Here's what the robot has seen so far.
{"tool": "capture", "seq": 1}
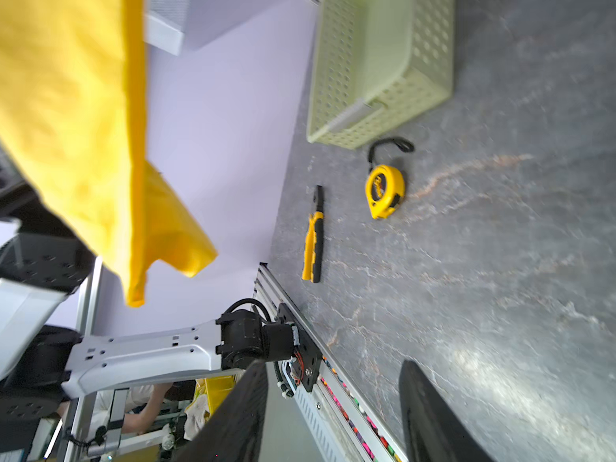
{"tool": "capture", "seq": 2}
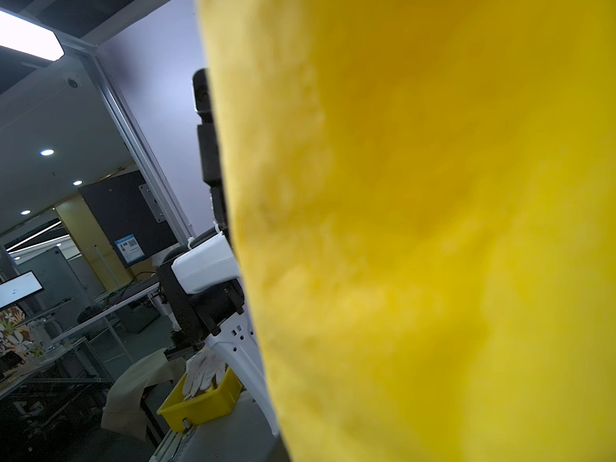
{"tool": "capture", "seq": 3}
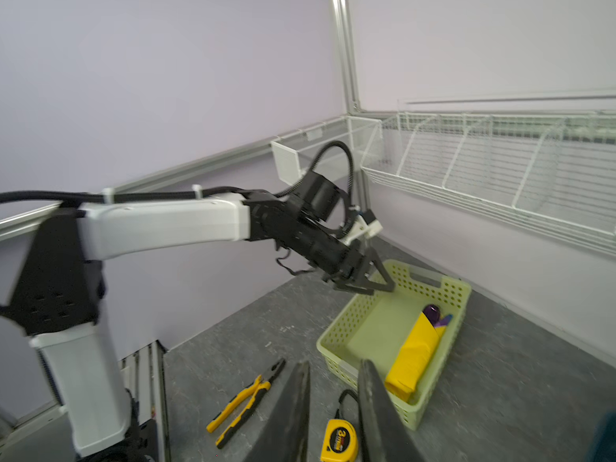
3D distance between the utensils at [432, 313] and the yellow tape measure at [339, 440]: 12.1 inches
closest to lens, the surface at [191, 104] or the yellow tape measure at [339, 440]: the yellow tape measure at [339, 440]
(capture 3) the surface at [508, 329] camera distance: 20.9 inches
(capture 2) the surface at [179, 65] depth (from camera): 25.6 inches
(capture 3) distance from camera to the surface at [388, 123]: 27.4 inches
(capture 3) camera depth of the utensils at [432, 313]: 22.8 inches
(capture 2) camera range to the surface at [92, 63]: 26.4 inches
